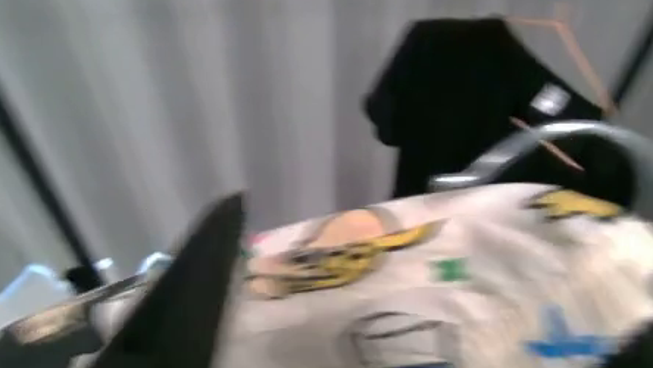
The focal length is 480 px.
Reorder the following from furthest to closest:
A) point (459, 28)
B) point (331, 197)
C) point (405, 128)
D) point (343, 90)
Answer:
point (331, 197), point (343, 90), point (405, 128), point (459, 28)

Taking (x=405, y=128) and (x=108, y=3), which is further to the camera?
(x=108, y=3)

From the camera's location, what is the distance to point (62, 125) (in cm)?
116.7

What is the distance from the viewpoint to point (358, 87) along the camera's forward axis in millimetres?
1209

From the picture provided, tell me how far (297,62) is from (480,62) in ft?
2.07

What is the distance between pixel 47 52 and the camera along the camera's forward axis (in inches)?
41.70

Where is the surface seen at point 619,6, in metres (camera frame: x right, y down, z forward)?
(0.707, -0.427, 1.130)

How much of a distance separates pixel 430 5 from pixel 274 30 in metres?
0.35

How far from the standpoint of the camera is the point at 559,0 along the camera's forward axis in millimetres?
1099

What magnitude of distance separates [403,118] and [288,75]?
543 mm

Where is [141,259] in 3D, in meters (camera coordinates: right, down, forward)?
(-0.569, 0.237, 1.505)

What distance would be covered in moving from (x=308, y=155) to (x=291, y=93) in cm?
20.9

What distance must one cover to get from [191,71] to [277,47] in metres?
0.20

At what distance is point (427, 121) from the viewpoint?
670 millimetres

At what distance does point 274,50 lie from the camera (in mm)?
1122

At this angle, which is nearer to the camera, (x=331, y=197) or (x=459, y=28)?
(x=459, y=28)

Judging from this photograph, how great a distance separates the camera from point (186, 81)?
115.0cm

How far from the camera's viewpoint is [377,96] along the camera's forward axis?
0.72 m

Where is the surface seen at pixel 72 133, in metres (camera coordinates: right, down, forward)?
(-0.602, -0.119, 1.186)

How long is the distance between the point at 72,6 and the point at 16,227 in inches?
27.76

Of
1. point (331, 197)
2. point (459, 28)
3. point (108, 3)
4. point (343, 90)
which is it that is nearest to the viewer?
point (459, 28)

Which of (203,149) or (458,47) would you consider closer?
(458,47)

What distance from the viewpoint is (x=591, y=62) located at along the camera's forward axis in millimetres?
1226
